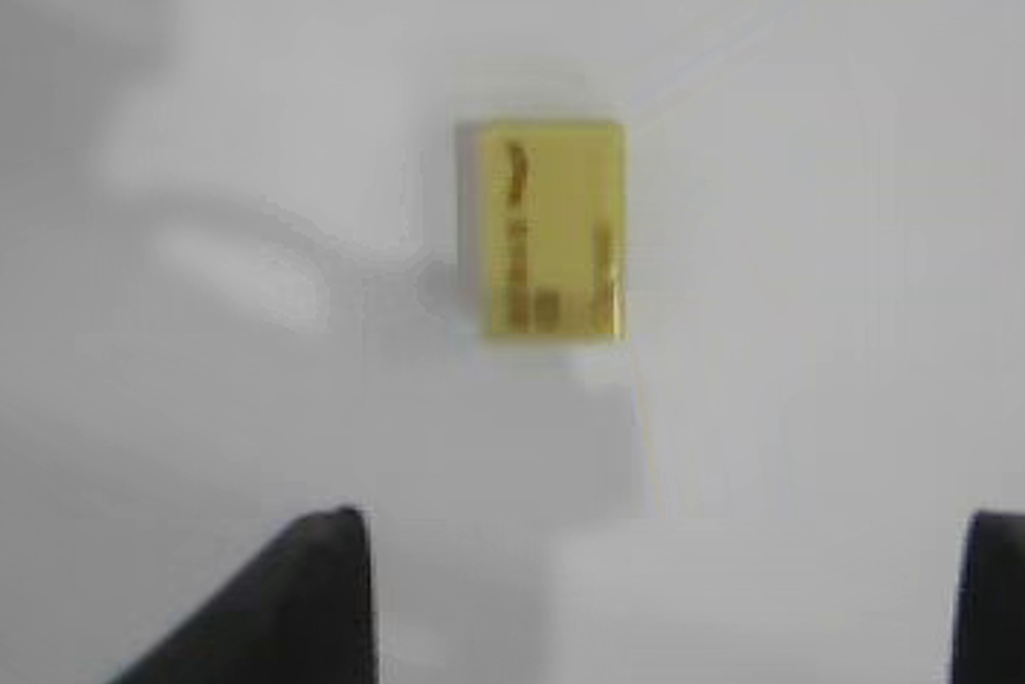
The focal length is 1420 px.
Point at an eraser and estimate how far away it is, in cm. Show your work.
Position in the image: (548, 227)
Edges: (541, 120), (541, 343)
Size in the image = 343 - 120 = 223 px
Real size ≈ 3.3 cm
Distance from the camera = focal length · real size / size in the image = 1420 · 3.3 / 223 = 21.0 cm
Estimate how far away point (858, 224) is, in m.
0.218
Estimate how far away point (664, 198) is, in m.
0.216
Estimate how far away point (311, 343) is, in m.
0.217
